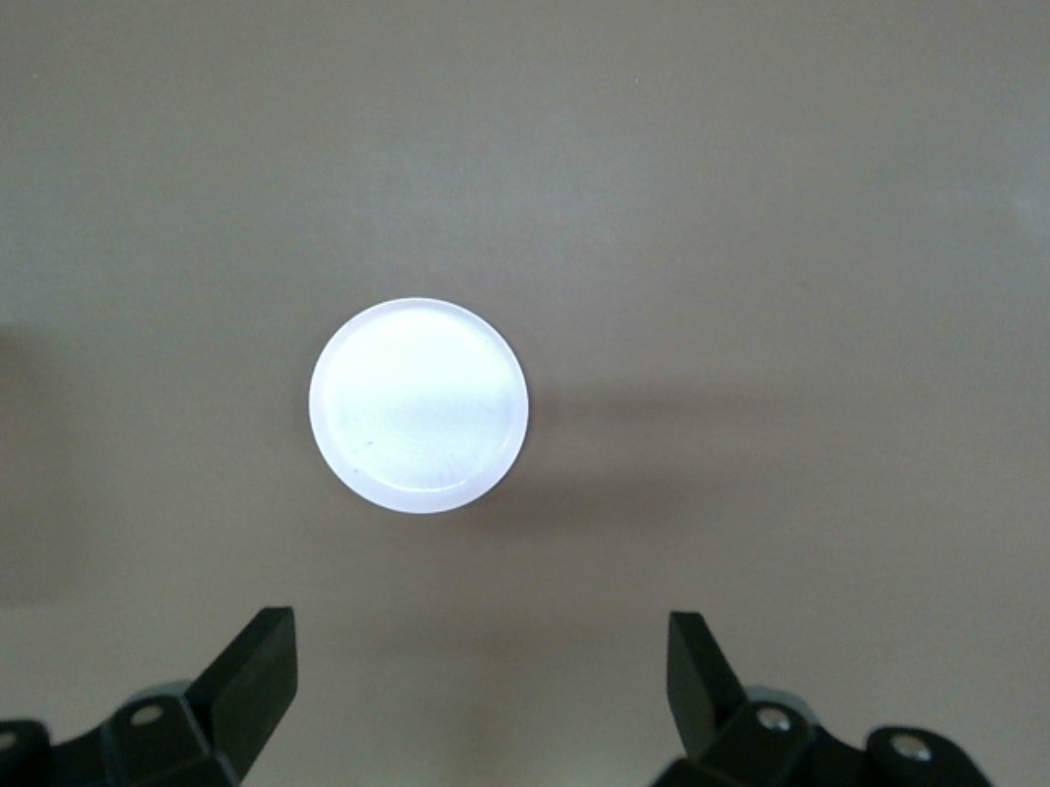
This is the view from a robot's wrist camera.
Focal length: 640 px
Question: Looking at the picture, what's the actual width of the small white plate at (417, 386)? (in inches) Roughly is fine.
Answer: 7 in

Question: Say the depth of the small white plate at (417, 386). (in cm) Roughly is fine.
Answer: 55 cm

